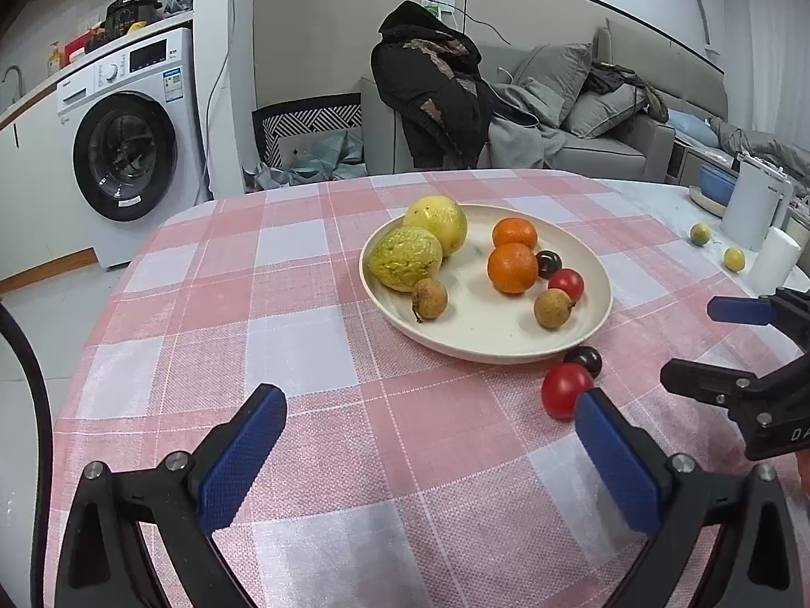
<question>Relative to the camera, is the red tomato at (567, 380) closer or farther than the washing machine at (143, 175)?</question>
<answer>closer</answer>
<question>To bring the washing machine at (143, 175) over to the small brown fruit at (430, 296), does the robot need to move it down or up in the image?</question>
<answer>down</answer>
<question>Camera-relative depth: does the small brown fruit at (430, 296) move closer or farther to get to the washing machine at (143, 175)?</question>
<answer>farther</answer>
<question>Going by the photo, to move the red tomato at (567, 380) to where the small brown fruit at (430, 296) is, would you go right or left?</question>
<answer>left</answer>
